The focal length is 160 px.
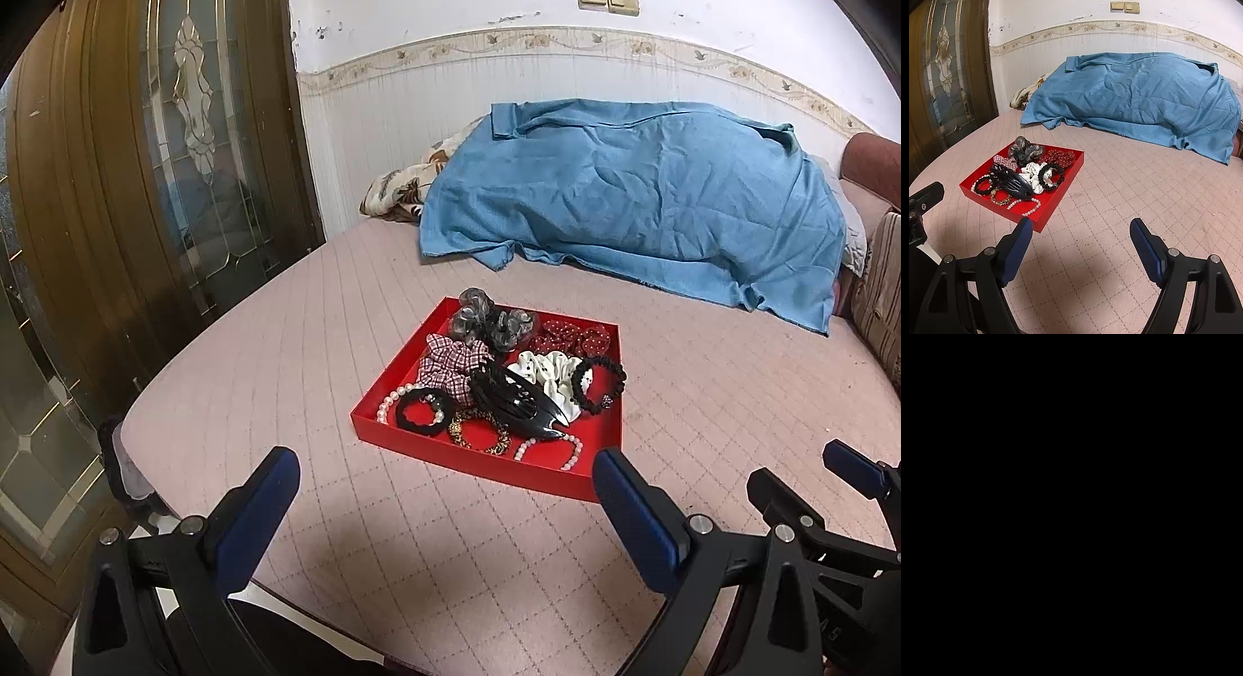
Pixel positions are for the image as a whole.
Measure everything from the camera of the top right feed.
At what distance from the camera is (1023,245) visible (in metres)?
0.09

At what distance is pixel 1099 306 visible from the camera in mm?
145

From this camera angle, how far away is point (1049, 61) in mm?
891

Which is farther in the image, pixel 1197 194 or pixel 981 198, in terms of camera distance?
pixel 1197 194

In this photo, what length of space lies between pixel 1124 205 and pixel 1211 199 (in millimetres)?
246

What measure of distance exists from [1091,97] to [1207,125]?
50.1 centimetres

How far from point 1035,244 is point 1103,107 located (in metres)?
0.54

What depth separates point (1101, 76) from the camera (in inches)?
25.35

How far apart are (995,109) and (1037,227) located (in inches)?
49.41

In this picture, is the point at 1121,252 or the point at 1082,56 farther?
the point at 1082,56

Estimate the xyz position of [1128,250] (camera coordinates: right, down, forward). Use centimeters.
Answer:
(8.4, 13.2, 21.6)

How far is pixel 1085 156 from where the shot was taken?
17.82 inches

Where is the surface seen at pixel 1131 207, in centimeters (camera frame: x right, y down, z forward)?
(11.1, 8.0, 29.5)

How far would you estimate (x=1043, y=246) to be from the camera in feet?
0.75

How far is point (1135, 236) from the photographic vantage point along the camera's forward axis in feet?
0.31

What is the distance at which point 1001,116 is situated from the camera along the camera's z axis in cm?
81.8

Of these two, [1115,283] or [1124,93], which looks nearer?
[1115,283]
